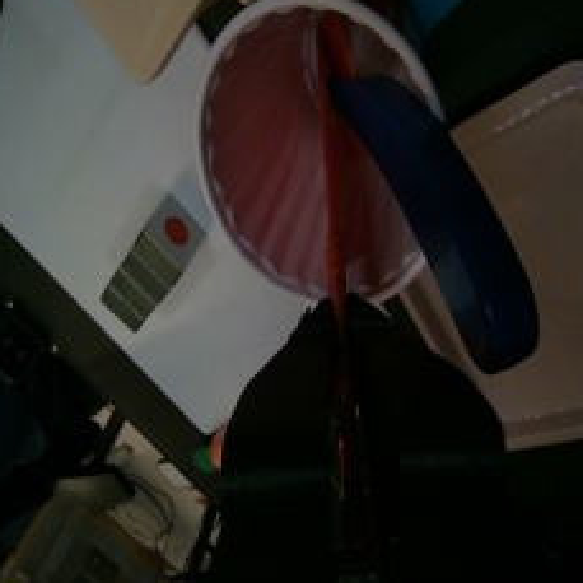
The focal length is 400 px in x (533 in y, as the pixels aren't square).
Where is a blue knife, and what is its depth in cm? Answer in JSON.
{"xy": [451, 230], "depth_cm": 11.6}
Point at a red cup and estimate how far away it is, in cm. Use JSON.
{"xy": [273, 164], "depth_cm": 21.2}
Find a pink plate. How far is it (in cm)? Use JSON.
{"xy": [566, 204], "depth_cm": 24.8}
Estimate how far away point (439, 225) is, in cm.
12.0
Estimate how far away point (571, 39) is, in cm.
20.7
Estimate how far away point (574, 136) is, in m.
0.228
